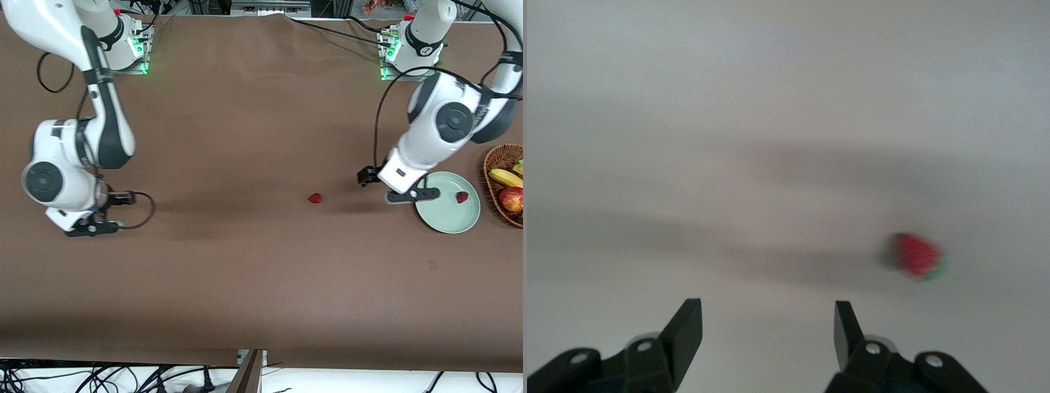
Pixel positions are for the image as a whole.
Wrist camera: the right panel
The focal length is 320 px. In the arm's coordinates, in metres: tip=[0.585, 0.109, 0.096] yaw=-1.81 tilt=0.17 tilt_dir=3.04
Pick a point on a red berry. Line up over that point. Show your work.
Red berry: at (918, 256)
Going straight down, the gripper lands at: (772, 235)
Offset right in the image: about 0.113 m
Offset up in the image: about -0.011 m
Image right, in the arm's axes = (cos(yaw), sin(yaw)) = (cos(-1.81), sin(-1.81)) = (-0.237, -0.972)
Image up, in the arm's axes = (-sin(yaw), cos(yaw)) = (0.972, -0.237)
Move = offset right * image right + offset up * image up = 0.113 * (-0.237, -0.972) + (-0.011) * (0.972, -0.237) = (-0.037, -0.107) m
Goal = tip + move = (0.585, 0.109) + (-0.037, -0.107) = (0.548, 0.002) m
Length of the move = sqrt((-0.037)^2 + (-0.107)^2) = 0.113 m
Lined up already (within 0.02 m)? 0.113 >= 0.02, so no
